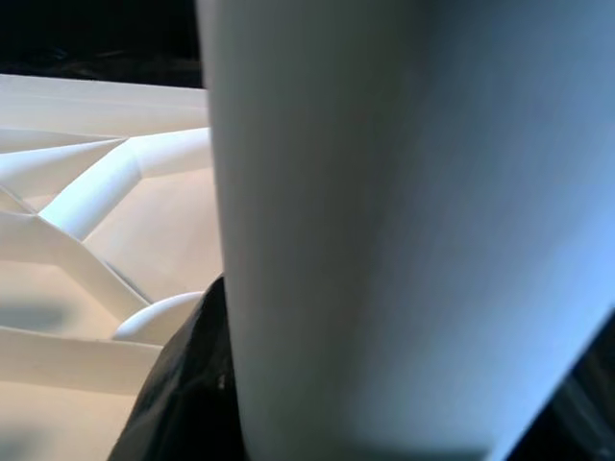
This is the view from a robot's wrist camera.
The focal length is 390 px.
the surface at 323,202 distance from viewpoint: 4.5 centimeters.
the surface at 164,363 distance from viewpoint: 6.4 centimeters.
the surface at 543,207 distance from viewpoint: 4.2 centimeters.
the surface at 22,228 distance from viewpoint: 20.4 centimeters.
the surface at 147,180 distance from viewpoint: 25.2 centimeters.
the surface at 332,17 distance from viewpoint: 3.8 centimeters.
